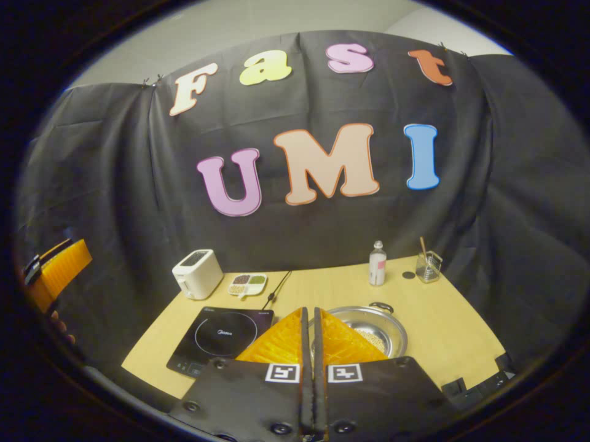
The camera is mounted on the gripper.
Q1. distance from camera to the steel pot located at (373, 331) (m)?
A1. 0.425 metres

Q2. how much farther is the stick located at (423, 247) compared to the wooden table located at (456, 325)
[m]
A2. 0.301 metres

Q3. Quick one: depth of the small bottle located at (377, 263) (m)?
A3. 0.625 metres

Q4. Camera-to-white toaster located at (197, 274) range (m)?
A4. 0.657 metres

